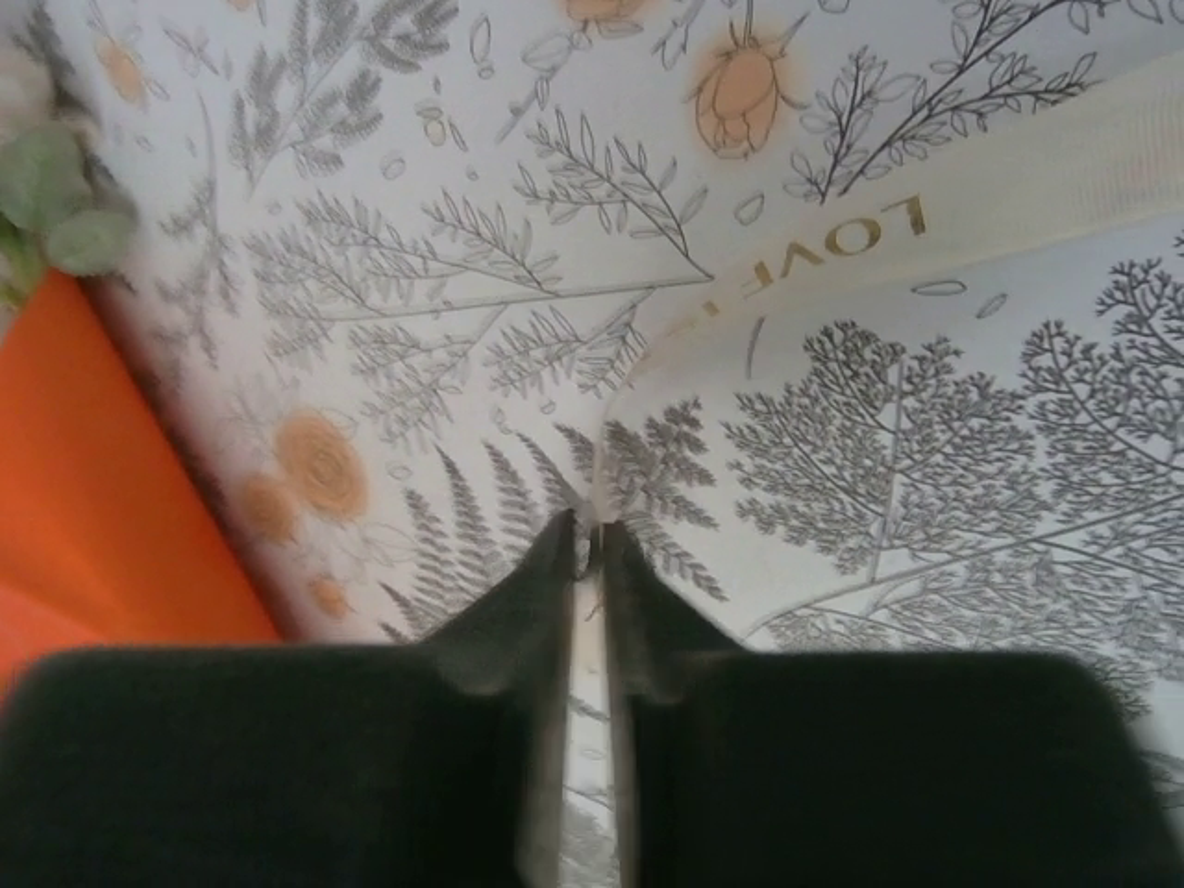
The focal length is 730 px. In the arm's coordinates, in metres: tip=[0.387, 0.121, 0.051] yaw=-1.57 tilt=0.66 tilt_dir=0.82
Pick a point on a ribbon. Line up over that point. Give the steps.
Ribbon: pixel (1036, 176)
Spot straight below the gripper: (664, 463)
Offset right in the image: about 0.065 m
Offset up in the image: about 0.069 m
Image right, in the arm's axes = (cos(yaw), sin(yaw)) = (cos(-1.57), sin(-1.57)) = (0.001, -1.000)
Image up, in the arm's axes = (-sin(yaw), cos(yaw)) = (1.000, 0.001)
Move = offset right * image right + offset up * image up = 0.065 * (0.001, -1.000) + 0.069 * (1.000, 0.001) = (0.069, -0.065) m
Goal = tip + move = (0.387, 0.121) + (0.069, -0.065) = (0.456, 0.056) m
Distance to move = sqrt(0.069^2 + (-0.065)^2) = 0.095 m
Lined up before the move (within 0.02 m)? 0.095 >= 0.02, so no
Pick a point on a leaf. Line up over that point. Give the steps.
Leaf: pixel (47, 185)
Spot straight below the gripper: (664, 463)
Offset right in the image: about -0.200 m
Offset up in the image: about 0.057 m
Image right, in the arm's axes = (cos(yaw), sin(yaw)) = (cos(-1.57), sin(-1.57)) = (0.001, -1.000)
Image up, in the arm's axes = (-sin(yaw), cos(yaw)) = (1.000, 0.001)
Move = offset right * image right + offset up * image up = -0.200 * (0.001, -1.000) + 0.057 * (1.000, 0.001) = (0.057, 0.200) m
Goal = tip + move = (0.387, 0.121) + (0.057, 0.200) = (0.444, 0.321) m
Distance to move = sqrt(0.057^2 + 0.200^2) = 0.208 m
Lined up before the move (within 0.02 m)? 0.208 >= 0.02, so no
